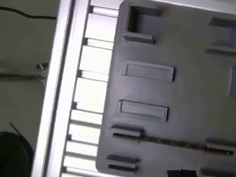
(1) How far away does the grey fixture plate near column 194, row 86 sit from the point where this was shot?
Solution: Roughly 349 millimetres from the viewpoint.
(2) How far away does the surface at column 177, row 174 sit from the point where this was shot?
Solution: Roughly 153 millimetres from the viewpoint.
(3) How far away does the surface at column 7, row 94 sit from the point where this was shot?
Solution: Roughly 1257 millimetres from the viewpoint.
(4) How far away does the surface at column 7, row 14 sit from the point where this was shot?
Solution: Roughly 1251 millimetres from the viewpoint.
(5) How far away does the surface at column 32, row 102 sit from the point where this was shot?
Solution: Roughly 1241 millimetres from the viewpoint.
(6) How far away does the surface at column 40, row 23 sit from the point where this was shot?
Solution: Roughly 1231 millimetres from the viewpoint.
